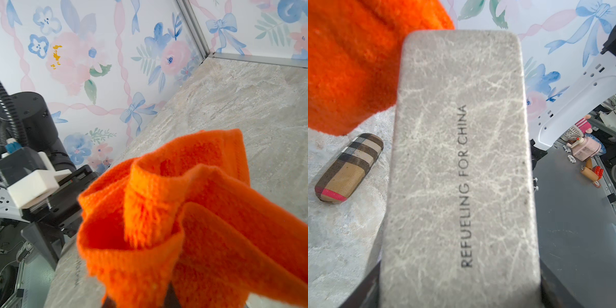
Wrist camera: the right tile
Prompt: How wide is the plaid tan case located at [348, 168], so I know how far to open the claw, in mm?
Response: 63 millimeters, roughly.

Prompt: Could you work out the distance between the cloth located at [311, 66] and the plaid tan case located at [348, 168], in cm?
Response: I get 28.3 centimeters.

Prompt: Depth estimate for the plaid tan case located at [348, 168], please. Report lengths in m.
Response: Maybe 0.331 meters.

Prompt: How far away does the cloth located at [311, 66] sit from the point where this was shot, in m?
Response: Depth: 0.091 meters.

